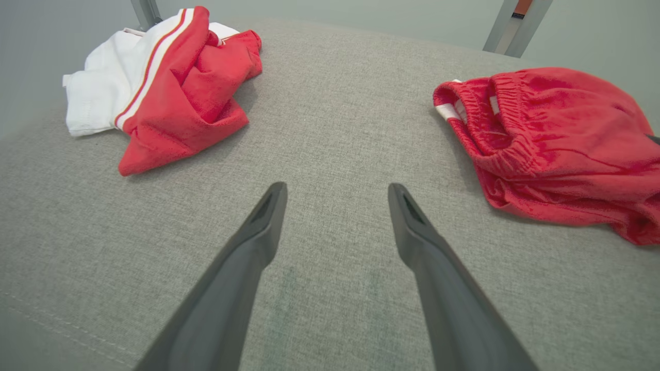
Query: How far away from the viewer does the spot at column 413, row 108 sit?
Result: 232 millimetres
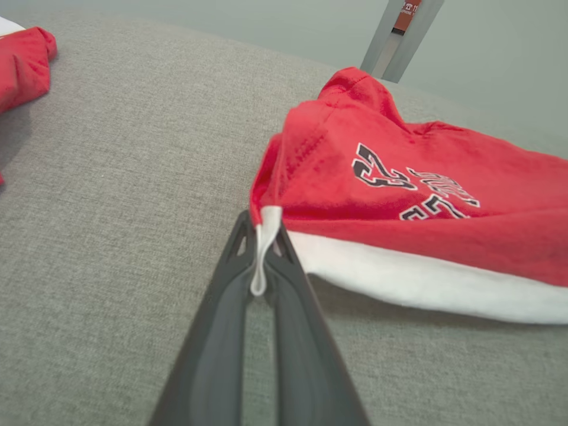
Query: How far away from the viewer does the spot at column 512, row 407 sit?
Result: 137 millimetres
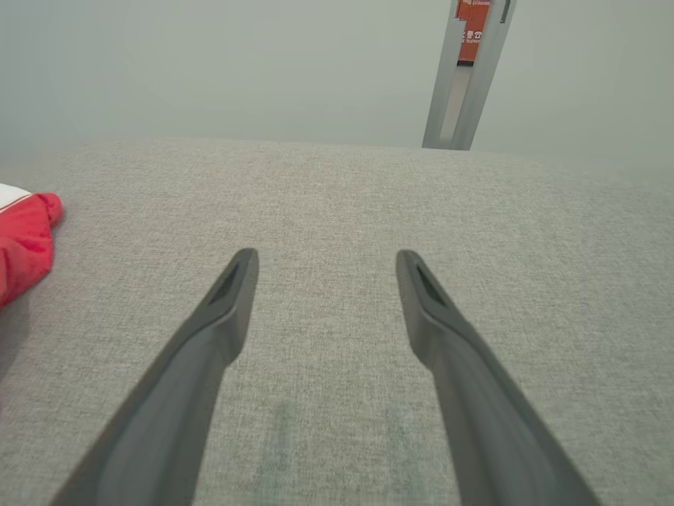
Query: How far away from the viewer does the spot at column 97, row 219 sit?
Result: 241 millimetres
